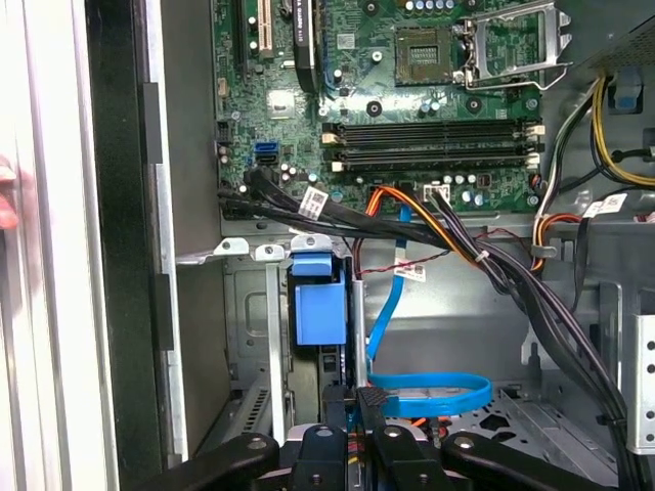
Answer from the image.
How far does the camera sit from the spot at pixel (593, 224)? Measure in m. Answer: 0.237 m.
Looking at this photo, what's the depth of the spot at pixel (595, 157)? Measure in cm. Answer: 28.2 cm.
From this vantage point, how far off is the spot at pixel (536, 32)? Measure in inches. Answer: 11.5 in.
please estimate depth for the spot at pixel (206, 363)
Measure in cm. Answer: 26.1 cm.
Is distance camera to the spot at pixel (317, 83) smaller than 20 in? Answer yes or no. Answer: Yes.
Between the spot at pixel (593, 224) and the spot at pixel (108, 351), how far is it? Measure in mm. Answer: 261 mm.
